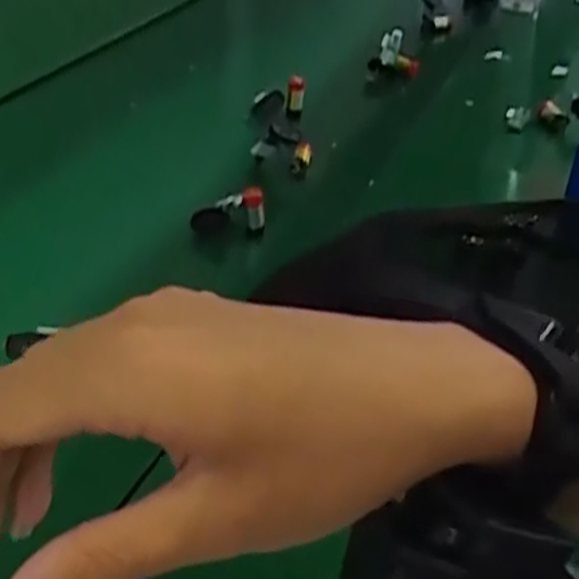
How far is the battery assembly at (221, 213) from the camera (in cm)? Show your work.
Endpoints: (190, 218), (265, 218)
Physical size ~ 5.9 cm
Size in pixels = 265 - 190 = 75 px
Focal length ~ 820 px
Depth = focal length * physical size / size in pixels = 820 * 5.9 / 75 = 64.5 cm
